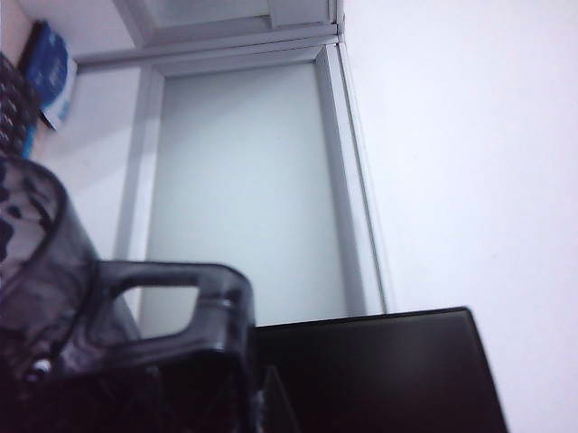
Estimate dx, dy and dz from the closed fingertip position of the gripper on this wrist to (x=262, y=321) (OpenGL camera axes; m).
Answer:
(-0.028, -0.085, -0.375)

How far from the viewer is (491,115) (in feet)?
1.91

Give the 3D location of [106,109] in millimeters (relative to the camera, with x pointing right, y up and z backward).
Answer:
(-280, 157, -614)

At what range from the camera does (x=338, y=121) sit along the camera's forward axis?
56.4 centimetres

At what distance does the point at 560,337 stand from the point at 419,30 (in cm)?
49.5

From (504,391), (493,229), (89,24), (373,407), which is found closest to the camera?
(373,407)

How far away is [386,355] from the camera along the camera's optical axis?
240 mm

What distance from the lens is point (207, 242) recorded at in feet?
1.71

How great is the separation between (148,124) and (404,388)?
1.683 ft

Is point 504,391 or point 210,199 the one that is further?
point 210,199

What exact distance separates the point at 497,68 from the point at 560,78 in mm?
89

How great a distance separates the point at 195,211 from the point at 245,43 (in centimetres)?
28.1

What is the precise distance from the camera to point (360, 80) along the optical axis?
62.7cm

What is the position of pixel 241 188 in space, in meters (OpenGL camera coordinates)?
(-0.071, 0.037, -0.552)

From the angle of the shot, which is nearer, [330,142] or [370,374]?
[370,374]

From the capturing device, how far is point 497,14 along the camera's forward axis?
2.206ft

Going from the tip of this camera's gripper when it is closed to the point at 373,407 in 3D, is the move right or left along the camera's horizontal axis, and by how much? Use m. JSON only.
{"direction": "right", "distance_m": 0.053}

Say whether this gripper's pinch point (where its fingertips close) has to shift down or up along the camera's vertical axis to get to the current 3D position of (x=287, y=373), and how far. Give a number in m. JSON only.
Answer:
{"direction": "down", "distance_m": 0.055}

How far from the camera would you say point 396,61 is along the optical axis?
64.1 centimetres

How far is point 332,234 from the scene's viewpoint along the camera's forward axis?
1.686ft

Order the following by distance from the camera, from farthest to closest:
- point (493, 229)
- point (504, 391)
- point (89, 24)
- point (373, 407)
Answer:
point (89, 24), point (493, 229), point (504, 391), point (373, 407)

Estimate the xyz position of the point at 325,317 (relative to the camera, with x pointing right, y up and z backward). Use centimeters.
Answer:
(3.6, -11.7, -46.8)

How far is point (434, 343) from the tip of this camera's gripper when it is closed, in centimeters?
17.7

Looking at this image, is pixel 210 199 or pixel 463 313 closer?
pixel 463 313

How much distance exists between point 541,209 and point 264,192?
0.35 meters

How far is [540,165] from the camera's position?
0.54 m

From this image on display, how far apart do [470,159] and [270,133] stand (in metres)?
0.28
